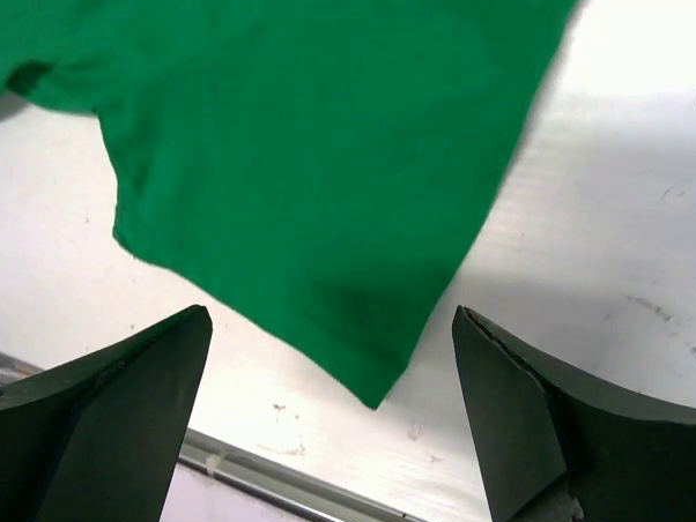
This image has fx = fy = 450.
From where the picture was taken, the t-shirt seen at (293, 132) is about 186mm away.
From the lens, the surface at (42, 511) is about 70mm away.
From the camera's viewpoint, the farther of the metal rail seen at (271, 478) and the surface at (378, 136) is the metal rail seen at (271, 478).
The surface at (300, 157) appears at a camera distance of 189mm.
The surface at (228, 10) lies at a distance from the metal rail seen at (271, 478) of about 253mm.
The vector from the surface at (378, 136) to the t-shirt seen at (293, 132) has a length of 38mm.
The z-distance from the camera to the surface at (147, 273) is 259mm.
